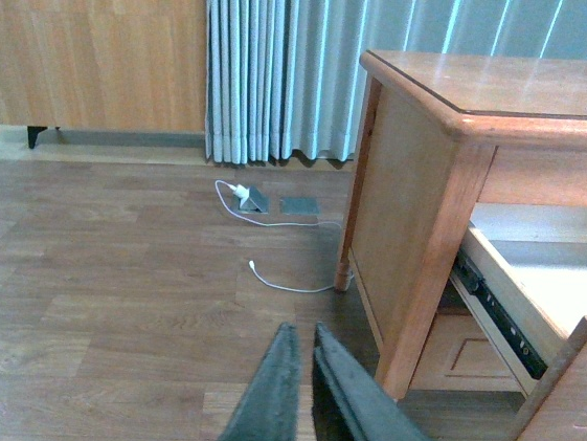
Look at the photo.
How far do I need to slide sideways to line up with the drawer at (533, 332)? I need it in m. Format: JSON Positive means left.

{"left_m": -0.228}

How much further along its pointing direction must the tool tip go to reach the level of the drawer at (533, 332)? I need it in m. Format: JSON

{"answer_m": 0.197}

